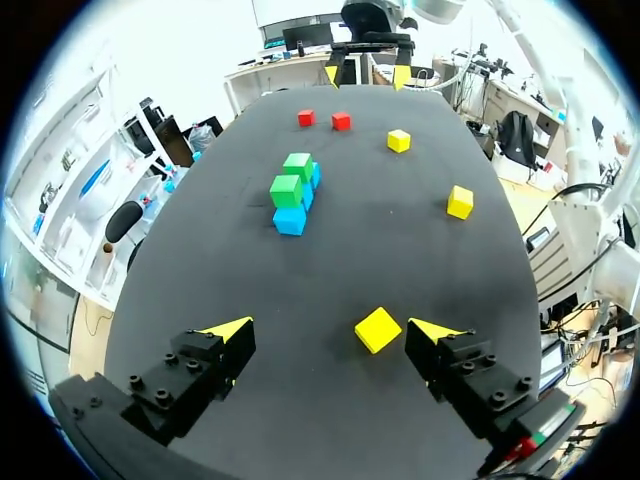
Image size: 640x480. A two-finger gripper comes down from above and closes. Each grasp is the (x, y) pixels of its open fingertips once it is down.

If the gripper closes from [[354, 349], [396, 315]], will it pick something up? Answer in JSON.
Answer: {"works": true}

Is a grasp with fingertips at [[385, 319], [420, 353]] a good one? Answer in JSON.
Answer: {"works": false, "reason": "finger_hits_object"}

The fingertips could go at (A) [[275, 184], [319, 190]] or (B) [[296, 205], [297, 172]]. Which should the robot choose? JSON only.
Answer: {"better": "A", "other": "too_narrow"}

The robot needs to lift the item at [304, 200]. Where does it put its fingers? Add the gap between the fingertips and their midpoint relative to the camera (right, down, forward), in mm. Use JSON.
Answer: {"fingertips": [[260, 213], [322, 192]], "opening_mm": 84, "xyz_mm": [-49, -53, 260]}

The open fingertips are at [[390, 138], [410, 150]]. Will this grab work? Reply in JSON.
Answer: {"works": true}

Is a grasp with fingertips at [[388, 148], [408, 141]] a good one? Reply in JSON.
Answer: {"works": true}

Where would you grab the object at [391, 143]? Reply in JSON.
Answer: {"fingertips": [[391, 154], [414, 141]]}

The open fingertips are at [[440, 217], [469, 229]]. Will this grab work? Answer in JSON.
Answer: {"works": false, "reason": "misses"}

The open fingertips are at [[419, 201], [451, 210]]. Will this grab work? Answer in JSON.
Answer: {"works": false, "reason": "finger_hits_object"}

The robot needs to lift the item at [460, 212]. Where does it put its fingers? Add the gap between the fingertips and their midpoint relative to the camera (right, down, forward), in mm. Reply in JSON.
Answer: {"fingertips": [[441, 200], [473, 212]], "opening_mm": 53, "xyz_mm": [183, -54, 256]}

